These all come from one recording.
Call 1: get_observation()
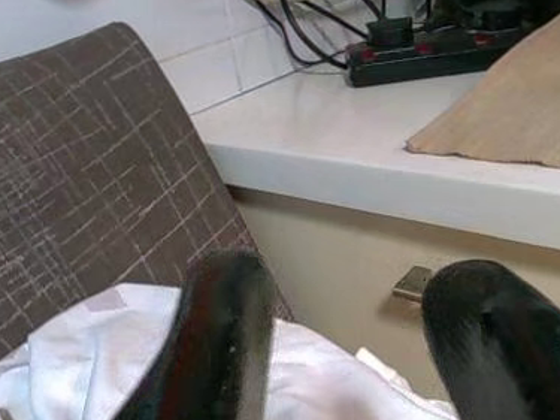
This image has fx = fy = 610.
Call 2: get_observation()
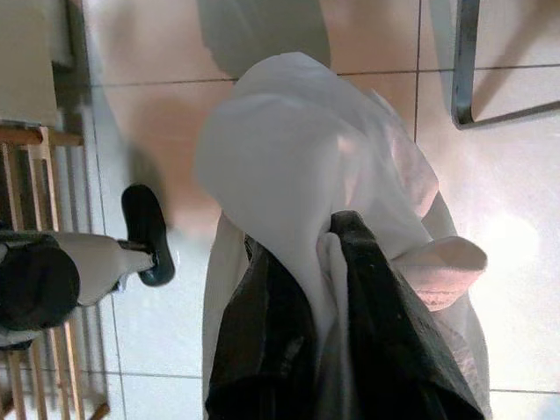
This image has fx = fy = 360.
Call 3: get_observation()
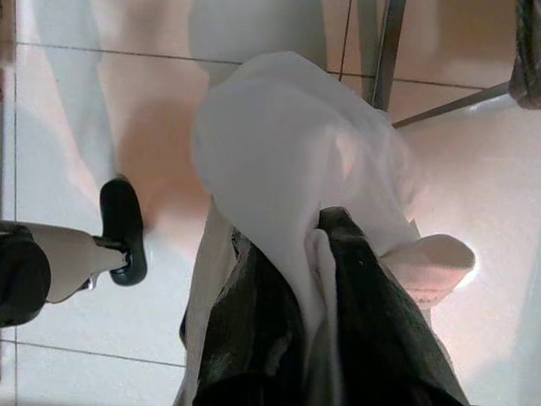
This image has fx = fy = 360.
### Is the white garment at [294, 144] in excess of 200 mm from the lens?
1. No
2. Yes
1. No

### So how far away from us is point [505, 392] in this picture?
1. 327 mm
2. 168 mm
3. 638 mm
3. 638 mm

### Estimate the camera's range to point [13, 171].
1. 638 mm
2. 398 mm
1. 638 mm

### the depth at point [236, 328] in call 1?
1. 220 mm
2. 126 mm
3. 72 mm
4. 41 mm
3. 72 mm

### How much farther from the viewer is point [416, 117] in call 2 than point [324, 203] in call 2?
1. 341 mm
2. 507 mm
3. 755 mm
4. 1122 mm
2. 507 mm

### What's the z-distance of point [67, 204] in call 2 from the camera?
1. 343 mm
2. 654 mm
2. 654 mm

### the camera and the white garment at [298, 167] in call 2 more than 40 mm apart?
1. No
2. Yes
2. Yes

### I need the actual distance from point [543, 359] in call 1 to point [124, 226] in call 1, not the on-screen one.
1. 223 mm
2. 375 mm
2. 375 mm

